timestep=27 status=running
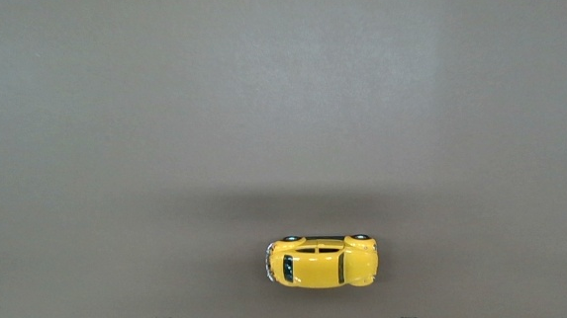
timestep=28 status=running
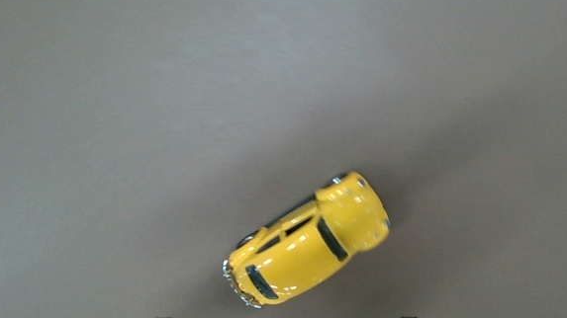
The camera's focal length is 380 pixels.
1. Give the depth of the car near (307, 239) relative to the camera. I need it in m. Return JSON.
{"answer_m": 0.224}
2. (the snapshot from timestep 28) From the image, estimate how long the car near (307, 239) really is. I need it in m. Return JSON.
{"answer_m": 0.112}
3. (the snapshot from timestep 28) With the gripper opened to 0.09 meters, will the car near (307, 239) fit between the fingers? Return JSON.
{"answer": true}
